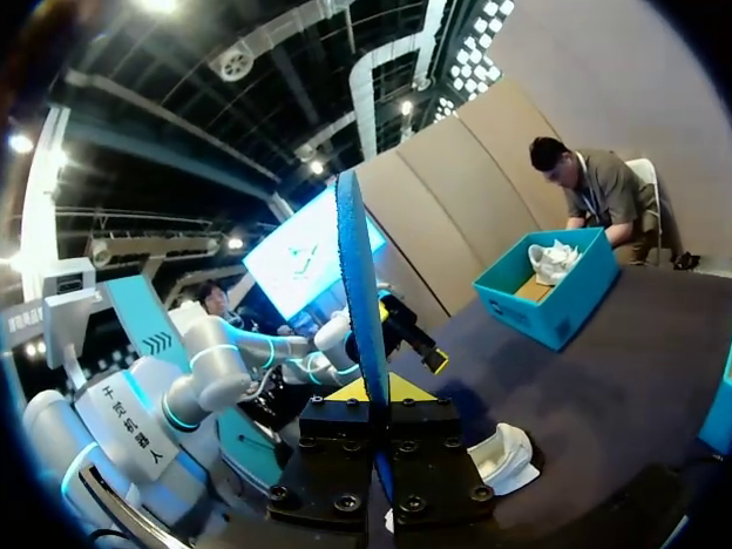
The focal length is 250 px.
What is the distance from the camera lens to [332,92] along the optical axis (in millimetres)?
3796

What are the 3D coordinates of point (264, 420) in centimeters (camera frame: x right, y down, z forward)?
(-59.8, 82.7, 115.4)

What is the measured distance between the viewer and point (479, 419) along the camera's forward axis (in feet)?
1.418

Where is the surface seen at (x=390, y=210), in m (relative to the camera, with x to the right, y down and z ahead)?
(0.201, -0.548, 2.060)

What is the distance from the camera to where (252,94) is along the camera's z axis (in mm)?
2789

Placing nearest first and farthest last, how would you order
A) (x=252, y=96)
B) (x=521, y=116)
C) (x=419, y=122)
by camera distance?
1. (x=521, y=116)
2. (x=252, y=96)
3. (x=419, y=122)

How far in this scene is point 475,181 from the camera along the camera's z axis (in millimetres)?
2149

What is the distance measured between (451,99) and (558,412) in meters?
6.108

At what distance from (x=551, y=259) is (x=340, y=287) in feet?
6.389

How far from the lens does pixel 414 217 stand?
6.924 feet

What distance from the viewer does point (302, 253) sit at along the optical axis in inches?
75.60

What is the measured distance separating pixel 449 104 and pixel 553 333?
593.6cm

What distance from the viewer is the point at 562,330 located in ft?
1.316

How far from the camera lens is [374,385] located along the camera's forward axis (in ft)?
0.273

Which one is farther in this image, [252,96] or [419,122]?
[419,122]

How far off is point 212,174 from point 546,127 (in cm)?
485.8

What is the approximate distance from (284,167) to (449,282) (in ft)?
15.405

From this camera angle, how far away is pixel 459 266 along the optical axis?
2.152 metres

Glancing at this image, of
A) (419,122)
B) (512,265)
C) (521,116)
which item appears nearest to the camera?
(512,265)

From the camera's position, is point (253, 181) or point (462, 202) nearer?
point (462, 202)

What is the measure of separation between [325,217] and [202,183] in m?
3.285

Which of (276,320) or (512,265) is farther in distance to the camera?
(276,320)

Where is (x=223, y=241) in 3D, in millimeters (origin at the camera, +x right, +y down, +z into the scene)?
(-3391, -815, 5142)
